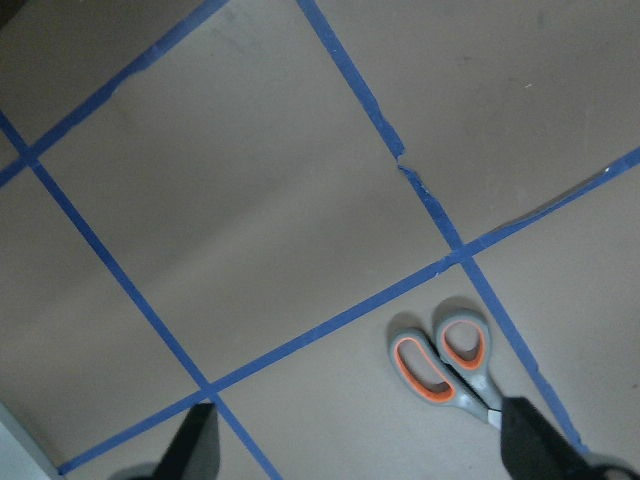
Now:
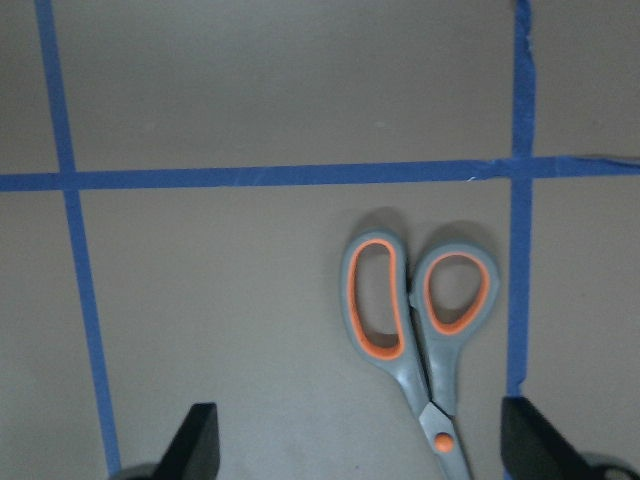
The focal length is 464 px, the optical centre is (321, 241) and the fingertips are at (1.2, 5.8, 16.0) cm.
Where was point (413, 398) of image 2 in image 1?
[477, 412]
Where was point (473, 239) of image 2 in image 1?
[458, 307]
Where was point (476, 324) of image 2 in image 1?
[487, 352]
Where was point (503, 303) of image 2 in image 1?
[498, 331]
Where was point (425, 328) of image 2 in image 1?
[460, 371]
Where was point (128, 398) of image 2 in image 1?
out of view
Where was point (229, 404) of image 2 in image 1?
[373, 469]
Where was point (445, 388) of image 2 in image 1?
[493, 397]
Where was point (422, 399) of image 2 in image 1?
[483, 410]
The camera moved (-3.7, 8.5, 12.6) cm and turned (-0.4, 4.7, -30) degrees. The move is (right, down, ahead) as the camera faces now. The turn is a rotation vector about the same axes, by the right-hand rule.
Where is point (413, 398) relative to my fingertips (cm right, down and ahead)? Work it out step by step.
In image 1: (477, 412)
Lens distortion: small
Corrected for the turn = (477, 412) rotated by (0.4, -4.7, 30) degrees = (334, 450)
Parallax in x = 334 - 413 = -79 px
Pixels from centre = 334 - 321 = 13 px
Depth = (focal length * move right - pixels from centre * move ahead) / parallax = (464 * (-3.7) - 13 * 12.6) / (-79) = (-1716.8 - 163.8) / (-79) = -1880.6 / (-79) = 23.8 cm
Right of the camera = (x - centre x) * depth / focal length = (413 - 321) * 23.8 / 464 = 4.7 cm
Down from the camera = (y - centre y) * depth / focal length = (398 - 241) * 23.8 / 464 = 8.1 cm
Offset = (right, down, depth) - fingertips = (4.7, 8.1, 23.8) - (1.2, 5.8, 16.0) = (3.5, 2.3, 7.8) cm
Between the fingers? no
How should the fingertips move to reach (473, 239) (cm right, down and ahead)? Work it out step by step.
In image 1: (458, 307)
Lens distortion: small
Corrected for the turn = (458, 307) rotated by (0.4, -4.7, 30) degrees = (370, 352)
Parallax in y = 352 - 239 = 113 px
Pixels from centre = 352 - 241 = 111 px
Depth = (focal length * move down - pixels from centre * move ahead) / parallax = (464 * 8.5 - 111 * 12.6) / 113 = (3944 - 1398.6) / 113 = 2545.4 / 113 = 22.5 cm
Right of the camera = (x - centre x) * depth / focal length = (473 - 321) * 22.5 / 464 = 7.4 cm
Down from the camera = (y - centre y) * depth / focal length = (239 - 241) * 22.5 / 464 = -0.1 cm
Offset = (right, down, depth) - fingertips = (7.4, -0.1, 22.5) - (1.2, 5.8, 16.0) = (6.2, -5.9, 6.5) cm
Between the fingers? no
